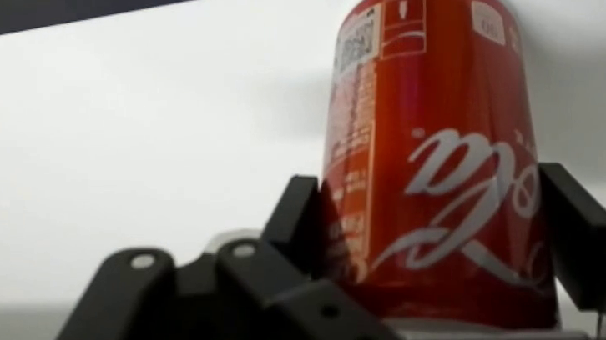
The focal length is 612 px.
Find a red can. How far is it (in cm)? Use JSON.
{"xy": [438, 90], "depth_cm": 14.5}
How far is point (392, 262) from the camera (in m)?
0.12
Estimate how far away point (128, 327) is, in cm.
9.9
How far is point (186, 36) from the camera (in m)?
0.20
